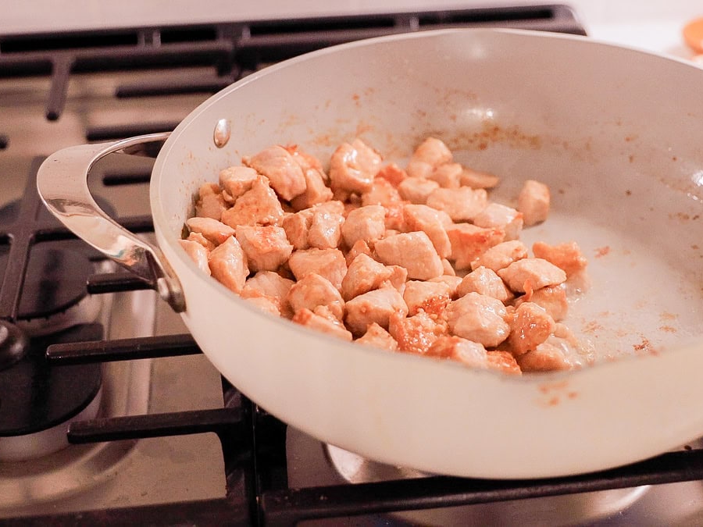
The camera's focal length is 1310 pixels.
Looking at this picture, how long is the browned meat piece at 410,254? Answer in a sentence.
It's 3.3cm long.

In the real world, how long is the cooked meat chunk at 478,318? Answer in a sentence.
I make the cooked meat chunk at 478,318 about 2.8cm.

Planning a pinch grasp on the browned meat piece at 410,254: how wide is it? Tell me briefly.
roughly 2.1cm

check: width of the cooked meat chunk at 478,318 < 0.8cm? Yes or no?
No

Guess how far the browned meat piece at 410,254 is from the lens. Answer in a sentence.
The depth is 60.3cm.

Where along the depth axis is the pan handle at 97,222, counting from the camera? Answer in a sentence.
That's 48.8cm.

